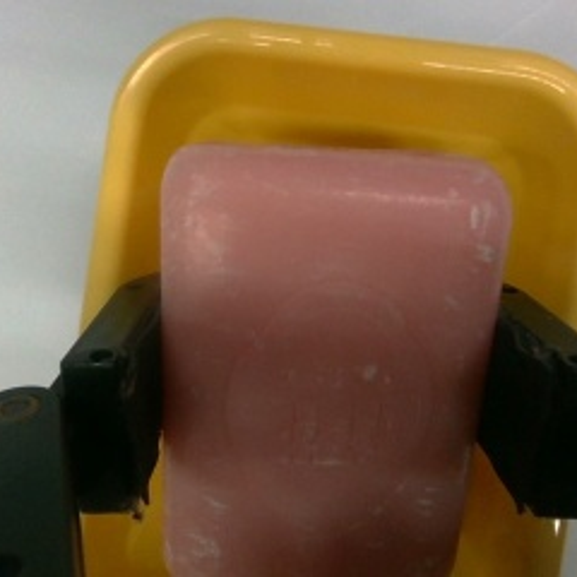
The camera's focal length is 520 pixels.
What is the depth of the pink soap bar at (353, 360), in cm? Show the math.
Actual span ≈ 4.4 cm
Edges: (164, 360), (484, 360)
Apparent span = 484 - 164 = 320 px
Depth = focal length * actual span / apparent span = 520 * 4.4 / 320 = 7.2 cm
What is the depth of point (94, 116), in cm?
13.3
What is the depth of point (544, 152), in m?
0.099
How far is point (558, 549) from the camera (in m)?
0.081
